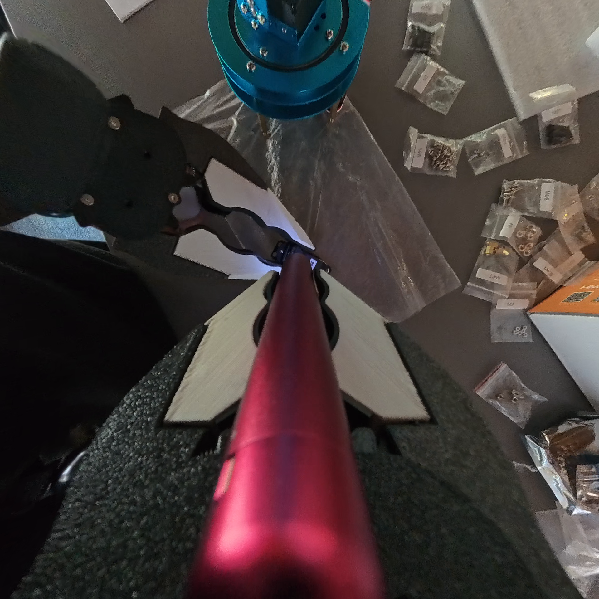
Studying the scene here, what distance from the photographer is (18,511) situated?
145 millimetres

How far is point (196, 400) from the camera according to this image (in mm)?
67

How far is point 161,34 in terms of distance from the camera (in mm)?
264

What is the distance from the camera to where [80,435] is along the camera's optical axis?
0.587 feet

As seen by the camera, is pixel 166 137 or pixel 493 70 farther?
pixel 493 70

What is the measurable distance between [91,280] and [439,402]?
28.8 centimetres

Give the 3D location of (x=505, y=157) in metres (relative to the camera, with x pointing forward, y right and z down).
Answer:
(0.258, 0.212, -0.146)

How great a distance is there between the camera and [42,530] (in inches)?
5.89

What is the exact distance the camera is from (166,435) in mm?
60

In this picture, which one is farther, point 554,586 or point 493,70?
point 493,70

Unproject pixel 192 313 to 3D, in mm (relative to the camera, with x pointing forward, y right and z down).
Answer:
(263, -112, 15)

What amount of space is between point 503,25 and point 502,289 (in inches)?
10.63

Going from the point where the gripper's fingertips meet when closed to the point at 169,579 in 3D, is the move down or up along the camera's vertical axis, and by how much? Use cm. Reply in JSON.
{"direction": "down", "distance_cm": 5.7}

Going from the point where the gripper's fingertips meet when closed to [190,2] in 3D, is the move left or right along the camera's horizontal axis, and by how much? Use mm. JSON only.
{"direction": "left", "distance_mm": 114}

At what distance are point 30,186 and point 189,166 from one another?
105mm

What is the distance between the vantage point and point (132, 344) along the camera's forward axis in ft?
0.776

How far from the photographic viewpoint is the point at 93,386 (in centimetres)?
20.3

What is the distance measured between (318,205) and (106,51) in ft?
0.908

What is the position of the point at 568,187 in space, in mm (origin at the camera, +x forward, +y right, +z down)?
(250, 267, -112)

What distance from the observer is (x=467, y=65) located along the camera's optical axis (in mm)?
260

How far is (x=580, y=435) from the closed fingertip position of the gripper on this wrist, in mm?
318

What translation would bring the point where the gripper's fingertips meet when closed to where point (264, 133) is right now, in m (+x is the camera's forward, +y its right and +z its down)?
(0.109, -0.036, -0.157)

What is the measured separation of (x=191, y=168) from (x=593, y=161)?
0.388m

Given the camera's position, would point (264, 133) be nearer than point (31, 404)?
No

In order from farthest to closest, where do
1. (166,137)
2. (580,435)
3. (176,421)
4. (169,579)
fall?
(580,435) → (166,137) → (176,421) → (169,579)

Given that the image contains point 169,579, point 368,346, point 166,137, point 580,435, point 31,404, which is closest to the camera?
point 169,579
